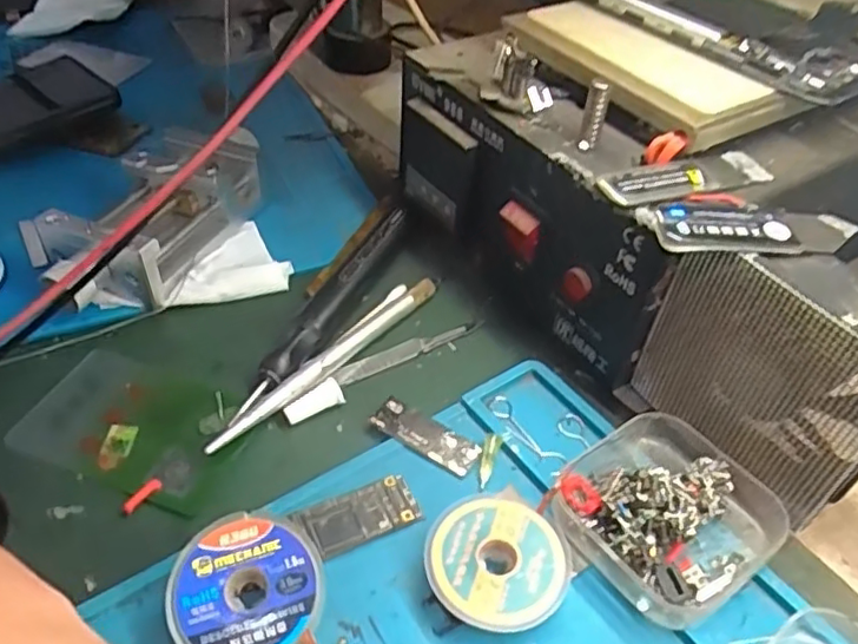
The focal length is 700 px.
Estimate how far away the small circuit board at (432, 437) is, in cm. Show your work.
Opposite edges: (378, 408), (474, 463)
Actual span parallel to the image plane ≈ 4.3 cm
Apparent span = sqrt((474 - 378)^2 + (463 - 408)^2) = 111 px
Distance = focal length * actual span / apparent span = 700 * 4.3 / 111 = 27.1 cm
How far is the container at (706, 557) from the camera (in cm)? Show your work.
Opposite edges: (594, 444), (742, 587)
Actual span parallel to the image plane ≈ 7.0 cm
Apparent span = sqrt((742 - 594)^2 + (587 - 444)^2) = 206 px
Distance = focal length * actual span / apparent span = 700 * 7.0 / 206 = 23.8 cm
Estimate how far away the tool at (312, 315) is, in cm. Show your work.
Opposite edges: (399, 201), (236, 422)
Actual span parallel to the image plane ≈ 12.1 cm
Apparent span = sqrt((399 - 236)^2 + (422 - 201)^2) = 275 px
Distance = focal length * actual span / apparent span = 700 * 12.1 / 275 = 30.8 cm
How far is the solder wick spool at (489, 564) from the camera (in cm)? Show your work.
Opposite edges: (423, 564), (571, 564)
Actual span parallel to the image plane ≈ 4.8 cm
Apparent span = 571 - 423 = 148 px
Distance = focal length * actual span / apparent span = 700 * 4.8 / 148 = 22.7 cm
